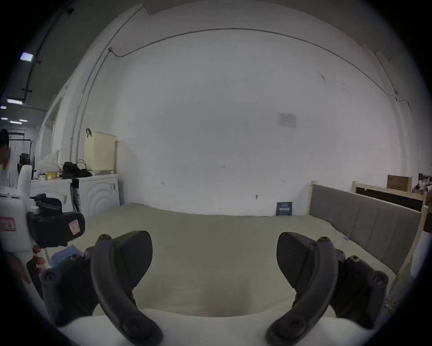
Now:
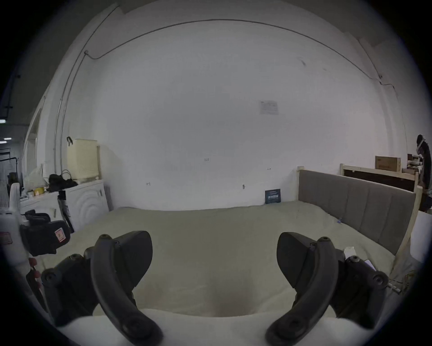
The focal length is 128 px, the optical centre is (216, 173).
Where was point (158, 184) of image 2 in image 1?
[172, 185]
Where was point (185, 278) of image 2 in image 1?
[190, 279]
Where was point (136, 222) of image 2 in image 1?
[146, 219]
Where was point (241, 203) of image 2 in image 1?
[252, 212]
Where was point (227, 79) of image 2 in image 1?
[248, 88]
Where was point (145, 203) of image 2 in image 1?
[156, 201]
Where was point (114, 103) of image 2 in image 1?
[136, 101]
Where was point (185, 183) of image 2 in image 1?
[199, 186]
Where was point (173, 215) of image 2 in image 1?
[184, 217]
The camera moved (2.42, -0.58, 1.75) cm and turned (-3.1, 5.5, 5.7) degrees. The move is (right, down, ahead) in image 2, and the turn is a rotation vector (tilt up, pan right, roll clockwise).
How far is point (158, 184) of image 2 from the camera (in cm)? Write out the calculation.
Same point in image 1: (172, 185)
Lens distortion: small
Corrected for the turn = (172, 185) rotated by (3.1, -5.5, -5.7) degrees = (159, 183)
Parallax in x = 159 - 158 = 1 px, too small to triangulate
Depth by eye ≈ 121.5 cm
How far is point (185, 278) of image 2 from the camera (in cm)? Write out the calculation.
Same point in image 1: (190, 279)
Lens distortion: too large to triangulate
Depth by eye ≈ 38.5 cm
